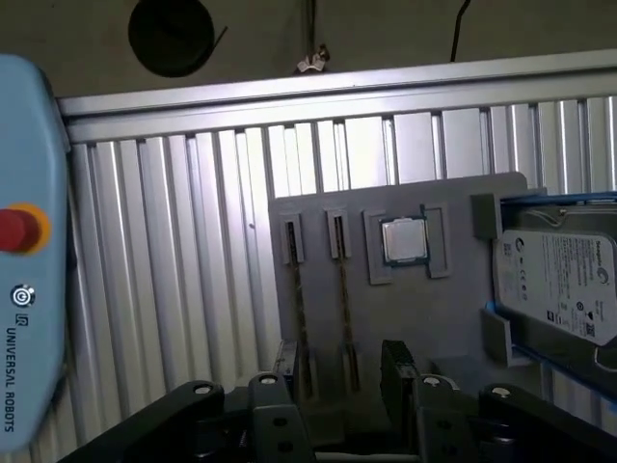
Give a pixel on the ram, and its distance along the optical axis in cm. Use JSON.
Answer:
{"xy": [342, 300], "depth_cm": 30.5}

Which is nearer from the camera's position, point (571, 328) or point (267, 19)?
point (571, 328)

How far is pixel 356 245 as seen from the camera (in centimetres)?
30.0

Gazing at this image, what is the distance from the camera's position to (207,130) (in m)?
0.30

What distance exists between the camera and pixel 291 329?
1.013ft

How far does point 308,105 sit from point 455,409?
10.20 inches

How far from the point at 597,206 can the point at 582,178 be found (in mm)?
144

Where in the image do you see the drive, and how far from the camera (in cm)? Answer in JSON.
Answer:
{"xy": [559, 280], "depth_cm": 22.4}

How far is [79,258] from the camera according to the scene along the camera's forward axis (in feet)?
1.01

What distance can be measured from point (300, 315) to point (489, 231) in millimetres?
158

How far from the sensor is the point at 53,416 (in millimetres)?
316

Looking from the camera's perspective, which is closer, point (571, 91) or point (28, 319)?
point (28, 319)

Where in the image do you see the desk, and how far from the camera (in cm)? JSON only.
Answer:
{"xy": [194, 242], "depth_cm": 30.9}

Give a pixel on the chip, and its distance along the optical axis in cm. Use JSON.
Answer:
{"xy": [405, 242], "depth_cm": 29.2}

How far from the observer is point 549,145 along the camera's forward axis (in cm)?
30.7

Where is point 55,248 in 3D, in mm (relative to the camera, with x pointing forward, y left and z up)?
(278, 187, -9)

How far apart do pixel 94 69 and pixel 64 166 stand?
103.9 centimetres

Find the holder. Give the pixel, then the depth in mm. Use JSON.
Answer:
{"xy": [424, 319], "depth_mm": 307}

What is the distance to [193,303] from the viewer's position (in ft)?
1.02

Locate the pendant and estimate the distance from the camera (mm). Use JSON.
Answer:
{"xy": [29, 242], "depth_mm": 265}

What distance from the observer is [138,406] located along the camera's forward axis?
31.3 cm

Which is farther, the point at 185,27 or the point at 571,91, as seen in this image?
the point at 185,27

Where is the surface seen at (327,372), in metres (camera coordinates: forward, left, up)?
(0.309, -0.015, -0.112)
